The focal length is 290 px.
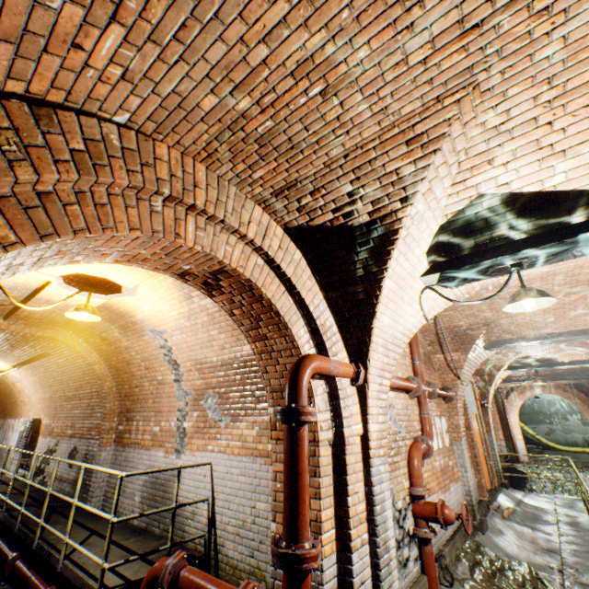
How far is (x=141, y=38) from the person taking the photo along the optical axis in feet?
4.97

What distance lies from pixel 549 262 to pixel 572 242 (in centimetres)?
43

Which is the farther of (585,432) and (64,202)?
(585,432)

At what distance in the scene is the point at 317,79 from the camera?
195cm

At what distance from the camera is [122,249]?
2.28 m

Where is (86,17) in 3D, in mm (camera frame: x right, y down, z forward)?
(-940, -1251, 1328)

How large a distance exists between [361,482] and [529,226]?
323 centimetres

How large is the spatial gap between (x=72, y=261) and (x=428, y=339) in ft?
23.2

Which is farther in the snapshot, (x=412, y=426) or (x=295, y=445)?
(x=412, y=426)

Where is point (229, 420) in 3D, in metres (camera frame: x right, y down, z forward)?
(-1.08, 2.09, 4.91)

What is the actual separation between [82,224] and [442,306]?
4535mm

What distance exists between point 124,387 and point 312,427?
5.93 meters

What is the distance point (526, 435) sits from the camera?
972 inches

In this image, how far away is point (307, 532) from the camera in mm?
2326

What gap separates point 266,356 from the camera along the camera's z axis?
3.51 m

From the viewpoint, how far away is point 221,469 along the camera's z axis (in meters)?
4.75

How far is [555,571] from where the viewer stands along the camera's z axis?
5.37m

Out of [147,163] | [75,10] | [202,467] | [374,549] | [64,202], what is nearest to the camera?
[75,10]

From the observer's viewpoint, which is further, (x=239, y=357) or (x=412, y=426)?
(x=412, y=426)

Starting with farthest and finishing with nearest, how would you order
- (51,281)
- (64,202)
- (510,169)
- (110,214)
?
(51,281)
(510,169)
(110,214)
(64,202)

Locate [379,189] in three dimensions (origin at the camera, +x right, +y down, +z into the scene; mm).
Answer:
(778, -963, 2691)

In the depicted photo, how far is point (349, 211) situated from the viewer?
293 cm

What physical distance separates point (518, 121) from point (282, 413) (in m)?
2.93
